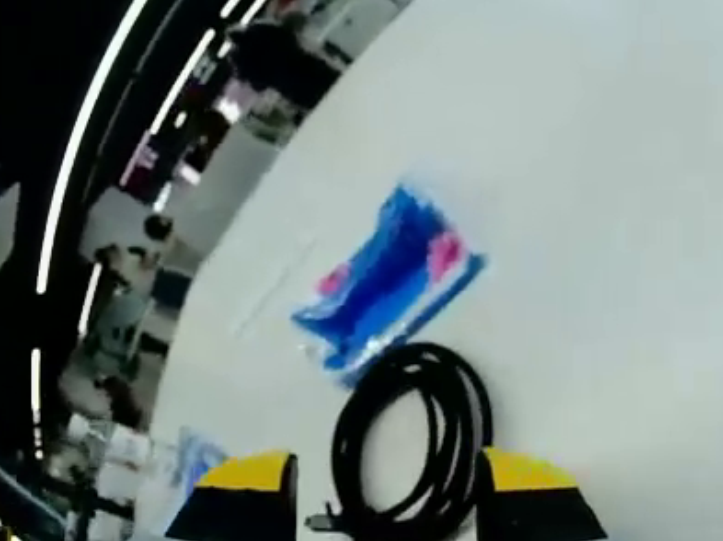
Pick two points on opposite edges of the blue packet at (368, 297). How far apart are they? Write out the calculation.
Actual size ≈ 12.4 cm
Endpoints: (320, 346), (448, 219)
Size in pixels = sqrt((448 - 320)^2 + (346 - 219)^2) = 180 px
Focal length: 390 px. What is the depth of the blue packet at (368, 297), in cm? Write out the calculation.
Depth = focal length * actual size / size in pixels = 390 * 12.4 / 180 = 26.9 cm
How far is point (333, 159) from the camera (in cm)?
54.1
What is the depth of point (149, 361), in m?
4.30
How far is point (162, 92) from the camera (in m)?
4.36
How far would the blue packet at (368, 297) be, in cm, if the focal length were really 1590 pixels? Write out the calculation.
Depth = focal length * actual size / size in pixels = 1590 * 12.4 / 180 = 109.5 cm
